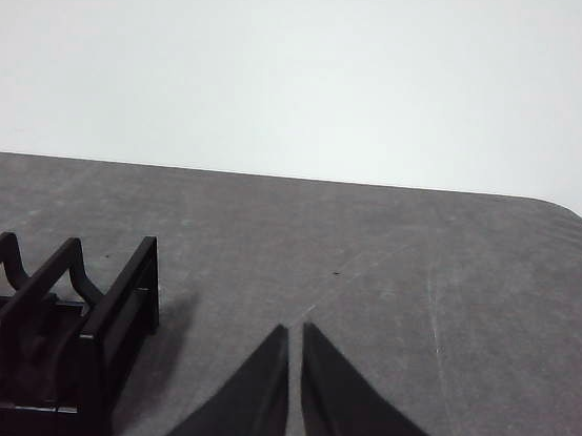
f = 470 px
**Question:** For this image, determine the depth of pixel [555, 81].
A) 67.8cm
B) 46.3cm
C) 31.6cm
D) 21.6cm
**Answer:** A

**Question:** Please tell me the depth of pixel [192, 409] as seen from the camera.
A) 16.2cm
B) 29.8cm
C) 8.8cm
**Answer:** B

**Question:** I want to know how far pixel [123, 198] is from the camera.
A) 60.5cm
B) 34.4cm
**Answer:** A

